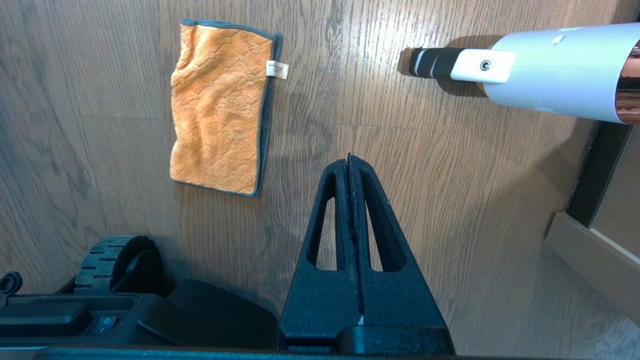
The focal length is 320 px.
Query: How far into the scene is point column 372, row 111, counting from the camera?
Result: 18.1 inches.
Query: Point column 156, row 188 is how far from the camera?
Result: About 20.3 inches from the camera.
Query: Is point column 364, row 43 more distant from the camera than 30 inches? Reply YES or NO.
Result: NO.
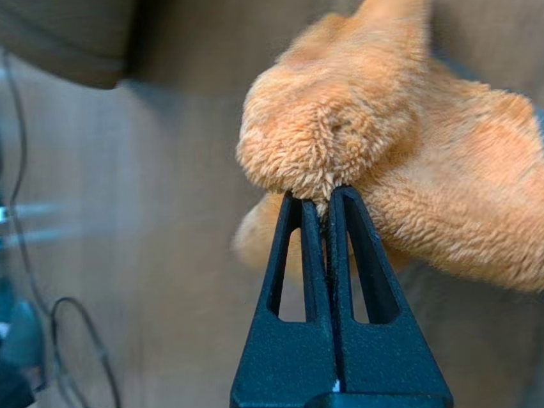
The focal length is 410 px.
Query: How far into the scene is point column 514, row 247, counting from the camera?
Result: 4.9 inches.
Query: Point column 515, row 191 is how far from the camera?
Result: About 5.2 inches from the camera.
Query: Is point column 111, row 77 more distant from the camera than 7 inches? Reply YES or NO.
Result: YES.
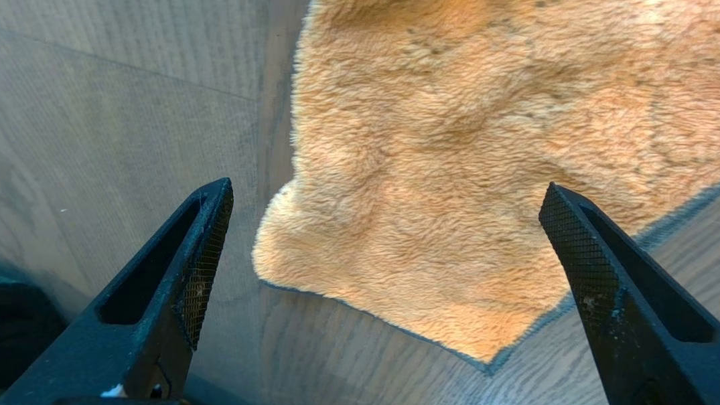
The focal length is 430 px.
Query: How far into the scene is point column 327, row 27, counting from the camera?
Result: 5.1 inches.
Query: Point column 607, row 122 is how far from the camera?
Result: About 5.2 inches from the camera.
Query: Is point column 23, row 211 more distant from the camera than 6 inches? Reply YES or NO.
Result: YES.
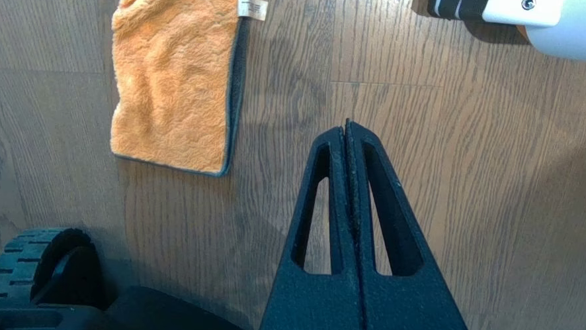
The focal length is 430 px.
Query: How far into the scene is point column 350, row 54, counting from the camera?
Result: 17.8 inches.
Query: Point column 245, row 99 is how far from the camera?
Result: About 18.9 inches from the camera.
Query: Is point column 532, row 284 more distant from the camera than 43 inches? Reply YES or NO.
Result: NO.
